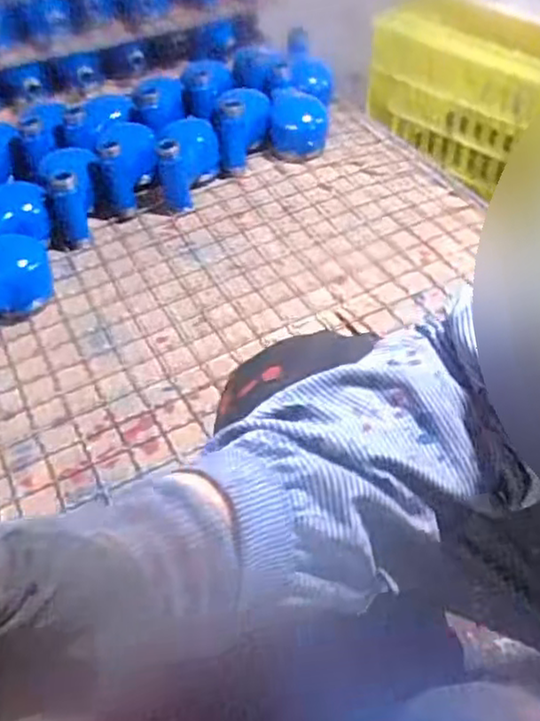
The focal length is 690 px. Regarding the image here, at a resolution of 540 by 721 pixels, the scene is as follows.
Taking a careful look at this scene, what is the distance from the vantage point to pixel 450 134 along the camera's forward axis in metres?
1.05

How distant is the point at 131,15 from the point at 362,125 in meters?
0.38

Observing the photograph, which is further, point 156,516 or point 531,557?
point 531,557

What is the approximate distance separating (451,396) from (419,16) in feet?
2.81

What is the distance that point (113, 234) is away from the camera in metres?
0.87

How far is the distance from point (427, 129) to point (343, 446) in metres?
0.90

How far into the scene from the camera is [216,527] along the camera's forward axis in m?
0.26

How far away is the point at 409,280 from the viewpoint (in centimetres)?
78.2

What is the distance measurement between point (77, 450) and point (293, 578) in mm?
427

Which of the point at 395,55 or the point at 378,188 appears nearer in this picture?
the point at 378,188

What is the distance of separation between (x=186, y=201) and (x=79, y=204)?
0.457ft

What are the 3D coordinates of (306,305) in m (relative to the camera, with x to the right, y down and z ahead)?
(0.042, -0.063, 0.777)

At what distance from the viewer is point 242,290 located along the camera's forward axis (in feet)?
2.63

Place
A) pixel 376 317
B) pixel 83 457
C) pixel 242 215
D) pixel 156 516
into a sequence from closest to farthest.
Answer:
1. pixel 156 516
2. pixel 83 457
3. pixel 376 317
4. pixel 242 215

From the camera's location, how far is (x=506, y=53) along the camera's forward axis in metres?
0.95

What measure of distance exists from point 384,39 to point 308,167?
0.24m

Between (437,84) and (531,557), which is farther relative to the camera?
(437,84)

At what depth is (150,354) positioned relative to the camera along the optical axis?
0.75 m

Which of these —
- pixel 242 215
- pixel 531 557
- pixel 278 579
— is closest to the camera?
pixel 278 579

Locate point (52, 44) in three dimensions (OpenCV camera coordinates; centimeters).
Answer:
(-31.6, -45.9, 97.7)

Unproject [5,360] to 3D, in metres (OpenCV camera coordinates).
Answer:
(-0.282, -0.002, 0.749)

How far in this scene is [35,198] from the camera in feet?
2.76

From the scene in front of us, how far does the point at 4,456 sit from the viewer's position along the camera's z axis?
667 millimetres
